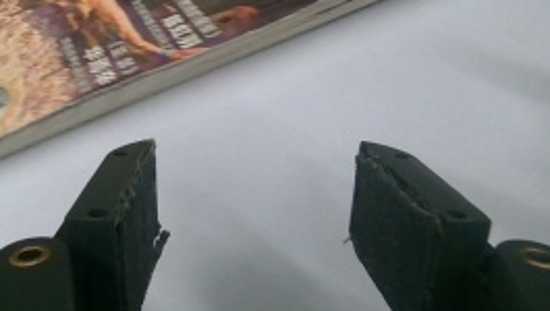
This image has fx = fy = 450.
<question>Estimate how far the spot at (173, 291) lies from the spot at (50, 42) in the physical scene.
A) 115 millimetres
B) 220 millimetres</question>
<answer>A</answer>
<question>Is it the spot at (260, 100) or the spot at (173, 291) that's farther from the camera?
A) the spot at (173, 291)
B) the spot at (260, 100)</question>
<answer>B</answer>
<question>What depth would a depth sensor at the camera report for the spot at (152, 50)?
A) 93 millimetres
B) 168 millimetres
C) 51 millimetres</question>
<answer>B</answer>
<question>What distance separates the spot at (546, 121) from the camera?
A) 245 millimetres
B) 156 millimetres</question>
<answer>B</answer>
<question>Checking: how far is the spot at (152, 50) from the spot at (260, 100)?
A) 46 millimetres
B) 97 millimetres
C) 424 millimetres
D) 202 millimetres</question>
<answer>A</answer>
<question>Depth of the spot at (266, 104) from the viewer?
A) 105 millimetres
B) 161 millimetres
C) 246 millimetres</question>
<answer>B</answer>
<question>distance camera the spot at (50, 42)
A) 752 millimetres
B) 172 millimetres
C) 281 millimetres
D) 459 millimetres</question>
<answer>B</answer>
